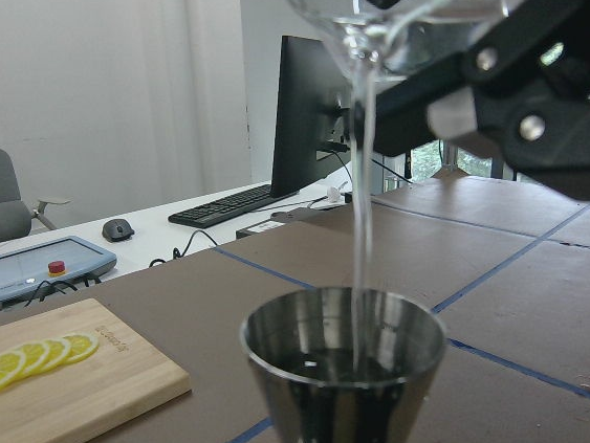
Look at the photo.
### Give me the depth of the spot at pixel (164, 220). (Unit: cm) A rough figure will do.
137 cm

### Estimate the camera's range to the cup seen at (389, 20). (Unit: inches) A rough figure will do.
4 in

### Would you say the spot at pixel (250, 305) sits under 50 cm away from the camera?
no

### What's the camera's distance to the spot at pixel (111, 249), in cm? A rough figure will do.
115 cm

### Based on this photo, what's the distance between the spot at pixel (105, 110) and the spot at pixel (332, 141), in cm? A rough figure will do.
181 cm

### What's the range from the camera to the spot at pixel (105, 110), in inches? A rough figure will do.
102 in

